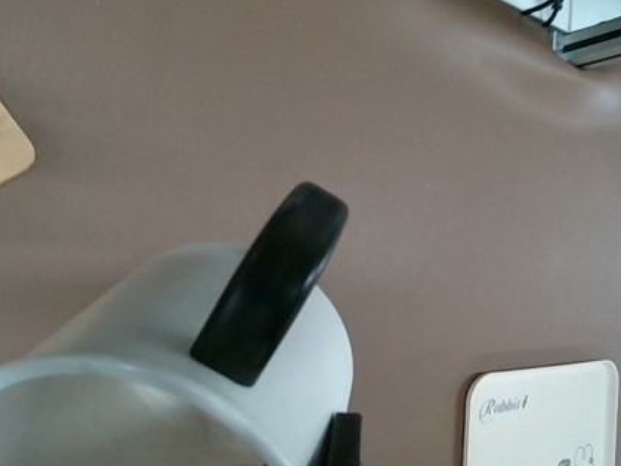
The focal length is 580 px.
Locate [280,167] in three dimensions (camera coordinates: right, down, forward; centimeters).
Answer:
(-2.7, -6.0, 53.6)

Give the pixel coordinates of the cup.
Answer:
[132, 391]

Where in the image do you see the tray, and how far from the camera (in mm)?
(541, 444), 718 mm

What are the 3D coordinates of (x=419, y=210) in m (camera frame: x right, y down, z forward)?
(0.119, -0.024, 0.619)

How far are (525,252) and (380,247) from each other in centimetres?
22.9

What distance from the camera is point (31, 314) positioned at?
1.422ft

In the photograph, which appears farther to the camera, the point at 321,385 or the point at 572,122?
the point at 572,122

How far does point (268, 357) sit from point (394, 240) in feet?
1.60

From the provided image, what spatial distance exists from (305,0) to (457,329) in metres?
0.39

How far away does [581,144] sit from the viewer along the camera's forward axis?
76.6cm

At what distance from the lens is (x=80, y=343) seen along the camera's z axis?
0.396 feet

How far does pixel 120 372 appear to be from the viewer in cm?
11.5

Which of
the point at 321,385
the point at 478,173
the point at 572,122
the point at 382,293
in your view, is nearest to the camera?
the point at 321,385

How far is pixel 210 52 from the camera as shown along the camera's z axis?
504 mm

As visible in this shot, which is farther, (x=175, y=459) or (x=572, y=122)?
(x=572, y=122)

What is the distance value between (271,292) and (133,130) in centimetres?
38.9

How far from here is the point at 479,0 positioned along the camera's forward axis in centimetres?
66.8

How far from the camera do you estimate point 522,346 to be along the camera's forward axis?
2.301ft

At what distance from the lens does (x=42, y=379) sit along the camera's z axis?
0.18m
